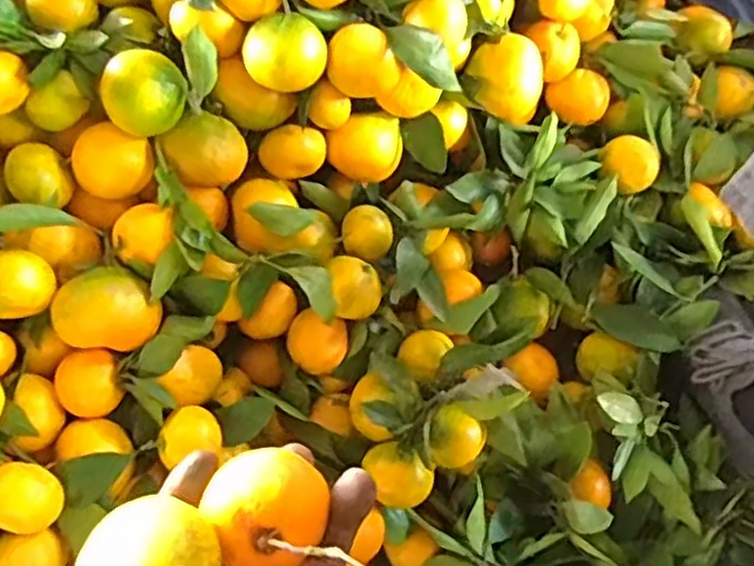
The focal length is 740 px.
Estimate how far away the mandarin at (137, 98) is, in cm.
58.0
